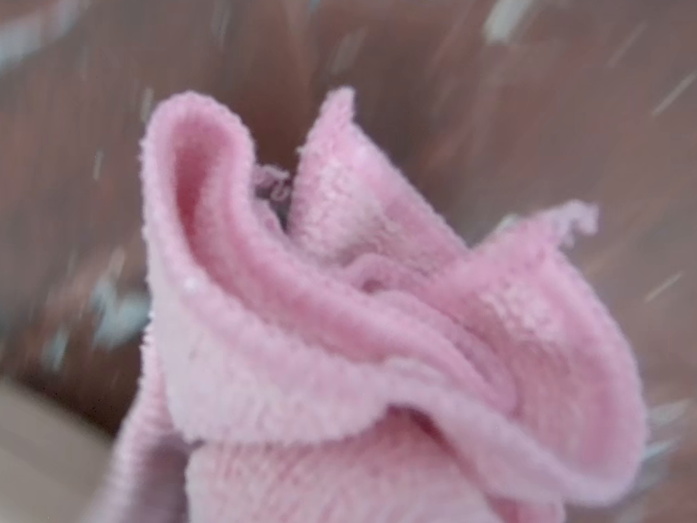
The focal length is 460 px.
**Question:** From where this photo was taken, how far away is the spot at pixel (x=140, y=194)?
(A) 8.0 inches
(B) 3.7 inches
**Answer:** B

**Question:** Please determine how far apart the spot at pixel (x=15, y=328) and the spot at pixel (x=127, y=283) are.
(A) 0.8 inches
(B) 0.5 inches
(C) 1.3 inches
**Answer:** C

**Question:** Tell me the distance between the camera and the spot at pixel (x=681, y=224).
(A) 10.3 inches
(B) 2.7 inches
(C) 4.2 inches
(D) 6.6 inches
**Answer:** C

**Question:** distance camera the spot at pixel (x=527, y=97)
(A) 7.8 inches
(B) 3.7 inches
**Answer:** B

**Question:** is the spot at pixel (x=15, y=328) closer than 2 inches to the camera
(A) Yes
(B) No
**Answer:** B

